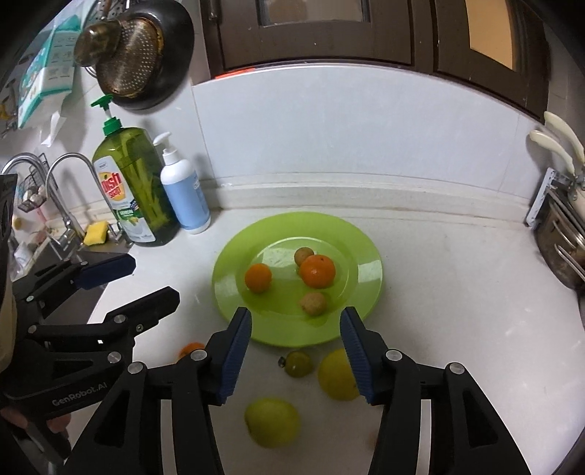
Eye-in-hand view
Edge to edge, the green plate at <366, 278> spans 8.4 inches.
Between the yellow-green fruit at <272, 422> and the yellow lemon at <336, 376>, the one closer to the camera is the yellow-green fruit.
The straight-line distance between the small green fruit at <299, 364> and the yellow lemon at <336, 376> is 1.7 inches.
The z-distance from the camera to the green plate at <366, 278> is 10.5 inches.
